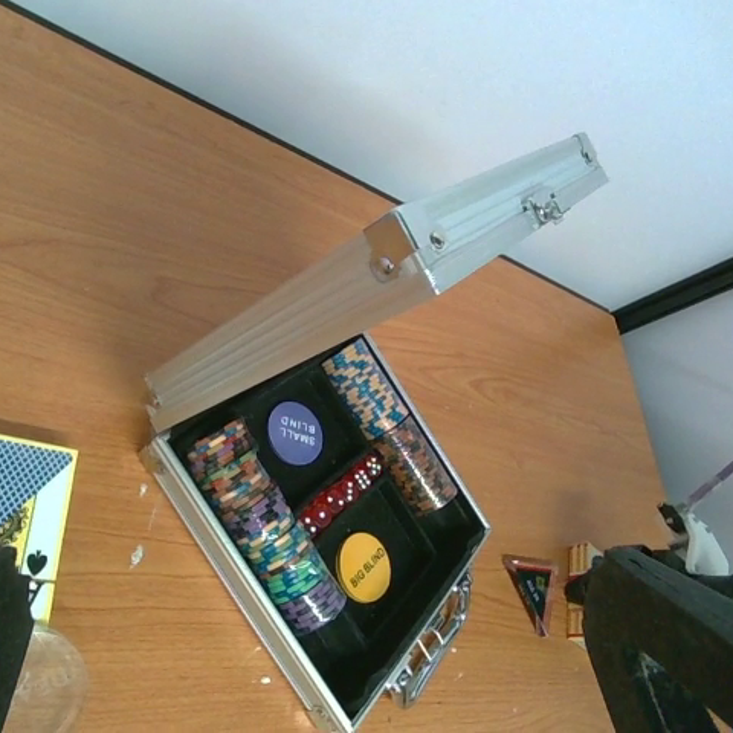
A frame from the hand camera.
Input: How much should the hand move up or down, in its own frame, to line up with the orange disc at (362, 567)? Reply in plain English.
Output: Move the gripper 230 mm down.
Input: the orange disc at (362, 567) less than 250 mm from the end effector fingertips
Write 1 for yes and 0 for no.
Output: 0
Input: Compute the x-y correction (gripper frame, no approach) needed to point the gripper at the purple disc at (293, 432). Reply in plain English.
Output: Move the gripper 9 mm to the left and 150 mm down.
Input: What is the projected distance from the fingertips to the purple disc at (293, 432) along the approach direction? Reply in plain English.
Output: Around 299 mm to go.
